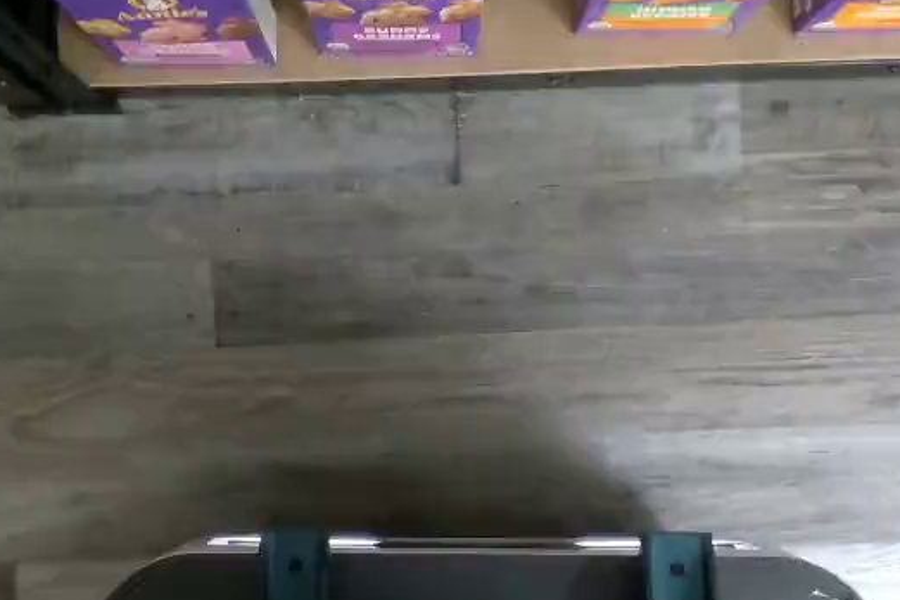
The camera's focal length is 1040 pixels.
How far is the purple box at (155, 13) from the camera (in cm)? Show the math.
True span ≈ 16.3 cm
Edges: (71, 13), (273, 13)
Span in the image = 273 - 71 = 202 px
Depth = focal length * true span / span in the image = 1040 * 16.3 / 202 = 83.9 cm
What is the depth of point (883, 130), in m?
0.979
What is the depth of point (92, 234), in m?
0.996
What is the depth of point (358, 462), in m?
0.983
